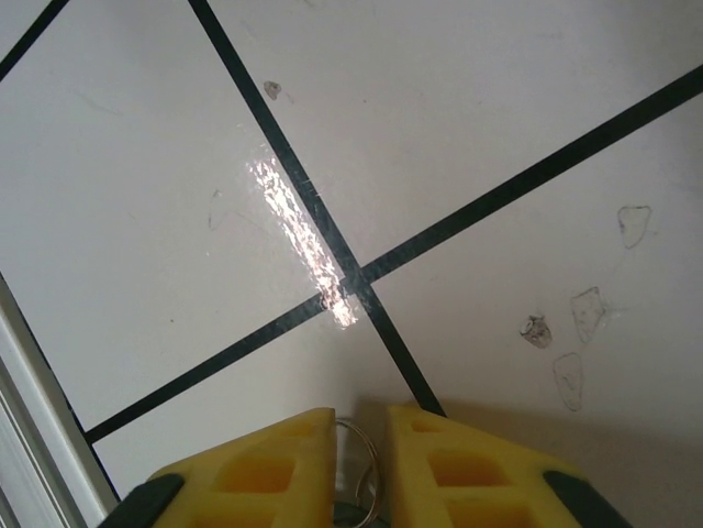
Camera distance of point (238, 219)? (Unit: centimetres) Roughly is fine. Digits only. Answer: 10
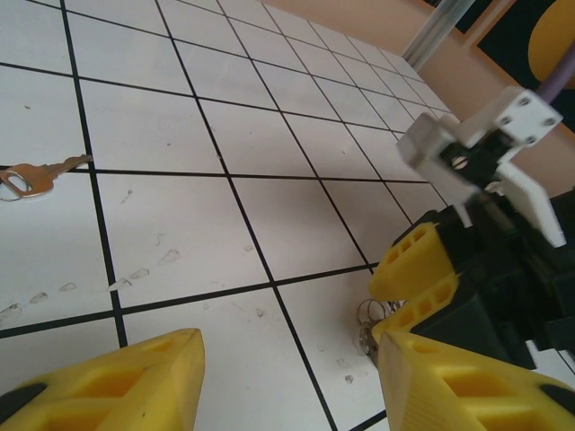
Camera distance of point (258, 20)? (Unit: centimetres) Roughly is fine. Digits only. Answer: 54
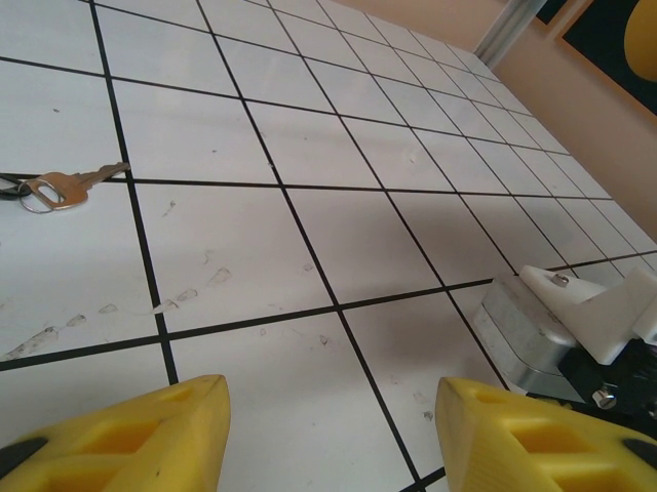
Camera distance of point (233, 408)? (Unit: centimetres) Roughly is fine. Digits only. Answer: 18
